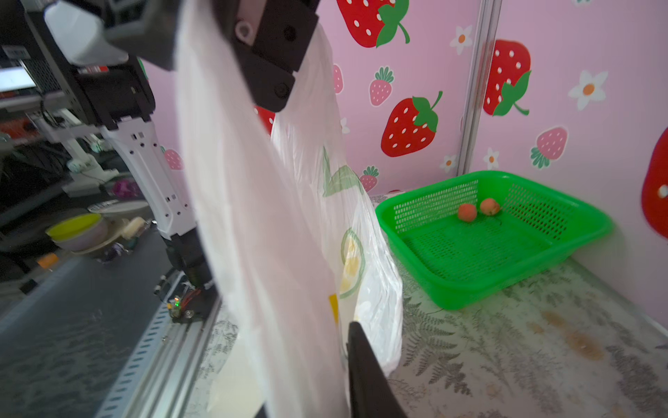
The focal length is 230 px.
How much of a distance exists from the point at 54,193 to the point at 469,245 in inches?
64.10

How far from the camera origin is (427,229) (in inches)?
23.26

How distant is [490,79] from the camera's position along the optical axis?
2.133ft

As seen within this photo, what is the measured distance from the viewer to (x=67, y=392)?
378mm

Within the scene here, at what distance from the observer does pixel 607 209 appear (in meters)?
0.423

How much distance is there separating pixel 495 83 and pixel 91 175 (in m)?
1.629

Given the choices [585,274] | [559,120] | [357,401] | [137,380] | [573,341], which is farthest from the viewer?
[559,120]

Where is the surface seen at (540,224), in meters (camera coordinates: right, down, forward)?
(0.473, 0.045, 0.524)

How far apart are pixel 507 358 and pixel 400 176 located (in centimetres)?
55.8

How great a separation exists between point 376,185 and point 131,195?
2.979 ft

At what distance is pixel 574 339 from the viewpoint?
0.354 m

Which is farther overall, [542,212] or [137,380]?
[542,212]

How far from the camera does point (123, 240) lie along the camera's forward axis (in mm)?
680

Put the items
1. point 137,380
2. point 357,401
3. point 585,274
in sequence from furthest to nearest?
point 585,274 → point 137,380 → point 357,401

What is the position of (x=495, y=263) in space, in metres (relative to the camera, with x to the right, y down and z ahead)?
(0.342, 0.116, 0.482)

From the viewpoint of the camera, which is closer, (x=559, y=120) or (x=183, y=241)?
(x=183, y=241)

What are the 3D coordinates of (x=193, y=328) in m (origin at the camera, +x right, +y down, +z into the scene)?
(-0.263, 0.225, 0.449)

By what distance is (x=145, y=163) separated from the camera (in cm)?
38.2

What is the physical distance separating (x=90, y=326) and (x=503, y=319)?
0.782 m

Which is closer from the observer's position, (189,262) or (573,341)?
(573,341)

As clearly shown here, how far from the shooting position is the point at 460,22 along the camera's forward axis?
0.620 metres

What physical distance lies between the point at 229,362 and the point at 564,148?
75.1 cm

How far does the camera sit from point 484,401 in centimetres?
30.8
